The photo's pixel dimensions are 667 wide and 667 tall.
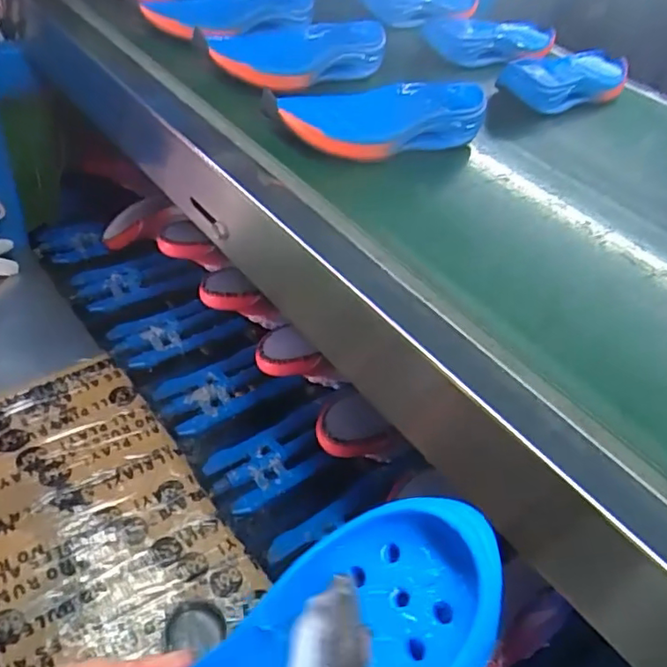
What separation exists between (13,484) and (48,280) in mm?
380

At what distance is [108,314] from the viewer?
3.058 ft

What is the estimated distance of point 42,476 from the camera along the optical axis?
0.663 m

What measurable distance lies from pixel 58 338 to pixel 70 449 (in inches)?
11.02

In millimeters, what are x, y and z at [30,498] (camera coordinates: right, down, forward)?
(-337, 183, 641)

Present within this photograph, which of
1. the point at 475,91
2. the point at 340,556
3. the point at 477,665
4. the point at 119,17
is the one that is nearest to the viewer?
the point at 477,665

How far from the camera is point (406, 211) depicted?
0.497 metres

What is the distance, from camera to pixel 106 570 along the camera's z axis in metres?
0.601

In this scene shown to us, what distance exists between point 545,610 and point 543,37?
77.5 cm

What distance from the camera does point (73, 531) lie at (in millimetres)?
625

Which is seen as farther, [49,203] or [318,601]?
[49,203]

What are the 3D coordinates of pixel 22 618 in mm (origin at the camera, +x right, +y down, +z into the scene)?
(-298, 274, 553)

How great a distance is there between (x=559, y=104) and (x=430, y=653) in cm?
66.8

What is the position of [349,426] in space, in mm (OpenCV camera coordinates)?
(19, 110, 680)

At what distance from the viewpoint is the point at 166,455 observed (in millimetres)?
704

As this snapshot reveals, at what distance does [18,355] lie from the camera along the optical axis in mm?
882

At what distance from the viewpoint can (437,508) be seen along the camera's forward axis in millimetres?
239

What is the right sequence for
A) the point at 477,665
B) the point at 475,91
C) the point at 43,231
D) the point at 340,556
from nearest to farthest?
the point at 477,665
the point at 340,556
the point at 475,91
the point at 43,231

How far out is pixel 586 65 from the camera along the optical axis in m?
0.775

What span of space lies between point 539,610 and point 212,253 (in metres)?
0.655

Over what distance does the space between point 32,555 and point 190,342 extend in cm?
38.2

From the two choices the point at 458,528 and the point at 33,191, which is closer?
the point at 458,528

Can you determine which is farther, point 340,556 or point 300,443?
point 300,443
